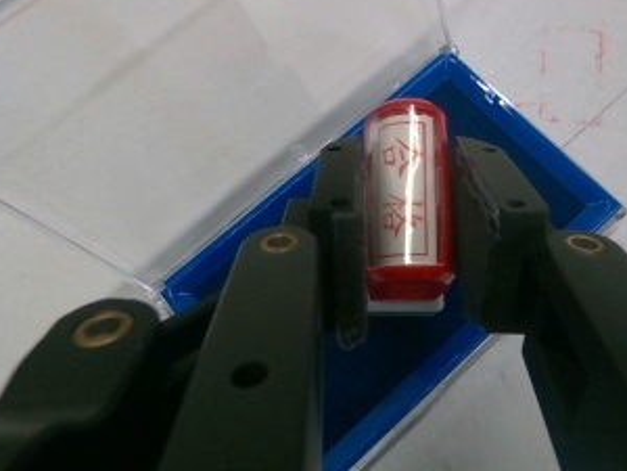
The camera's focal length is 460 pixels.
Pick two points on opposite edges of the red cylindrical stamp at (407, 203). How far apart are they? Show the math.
True span ~ 5.3 cm
Opposite edges: (407, 99), (407, 310)
Span in the image = 310 - 99 = 211 px
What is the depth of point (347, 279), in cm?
8.8
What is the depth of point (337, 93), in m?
0.182
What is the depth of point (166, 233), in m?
0.170
